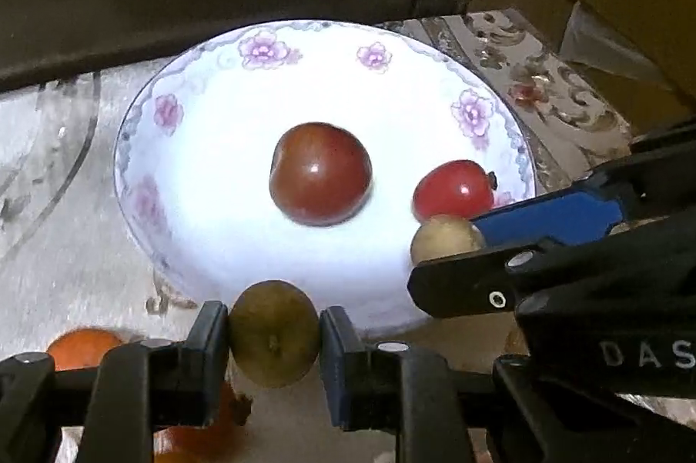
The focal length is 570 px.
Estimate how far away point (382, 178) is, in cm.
26.5
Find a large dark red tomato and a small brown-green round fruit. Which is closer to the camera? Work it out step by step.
Large dark red tomato: pixel (322, 169), depth: about 22.4 cm
Small brown-green round fruit: pixel (276, 329), depth: about 14.1 cm
Comparison: 14.1 < 22.4
Closer to the camera: small brown-green round fruit
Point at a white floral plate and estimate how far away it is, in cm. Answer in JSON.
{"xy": [199, 134], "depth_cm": 27.3}
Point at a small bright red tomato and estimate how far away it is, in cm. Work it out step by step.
Position in the image: (460, 187)
Edge pixels: (414, 192), (495, 187)
Size in the image = sqrt((495 - 414)^2 + (192 - 187)^2) = 81 px
Real size: about 3.5 cm
Distance = focal length * real size / size in the image = 570 * 3.5 / 81 = 24.6 cm
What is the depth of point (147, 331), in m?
0.219
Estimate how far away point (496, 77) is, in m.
0.330
